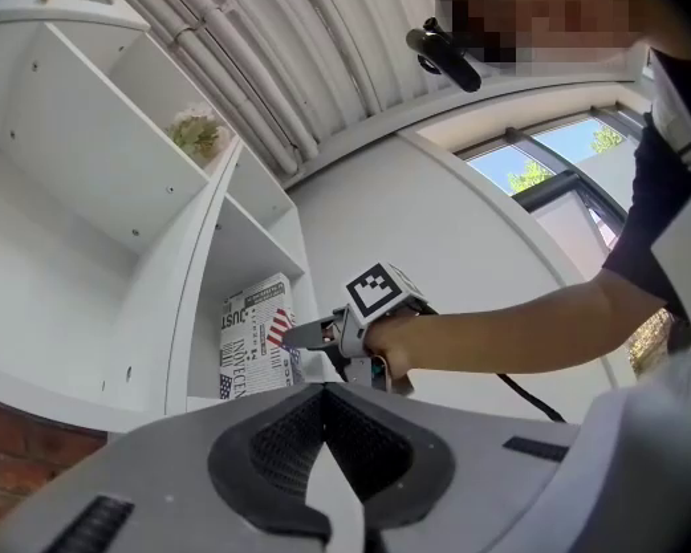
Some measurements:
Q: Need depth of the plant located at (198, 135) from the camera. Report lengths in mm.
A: 325 millimetres
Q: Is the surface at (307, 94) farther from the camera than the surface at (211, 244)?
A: yes
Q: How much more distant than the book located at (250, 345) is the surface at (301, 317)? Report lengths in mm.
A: 83 millimetres
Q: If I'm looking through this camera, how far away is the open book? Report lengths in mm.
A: I can't tell, because I don't see any open book.
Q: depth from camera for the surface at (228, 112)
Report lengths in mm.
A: 838 millimetres
